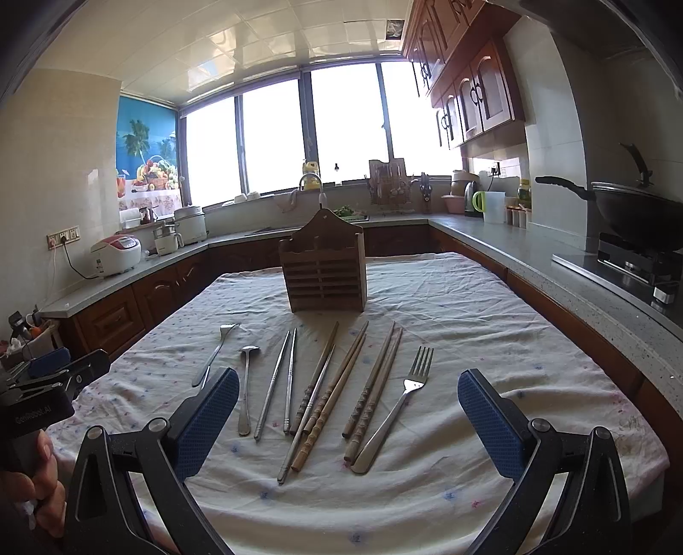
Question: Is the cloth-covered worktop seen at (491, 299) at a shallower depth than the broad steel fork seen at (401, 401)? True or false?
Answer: False.

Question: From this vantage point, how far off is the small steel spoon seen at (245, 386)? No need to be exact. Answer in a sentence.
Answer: Seen from the camera, the small steel spoon seen at (245, 386) lies at a depth of 29 cm.

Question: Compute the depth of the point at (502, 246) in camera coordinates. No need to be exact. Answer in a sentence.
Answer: From where the picture was taken, the point at (502, 246) is about 63 cm away.

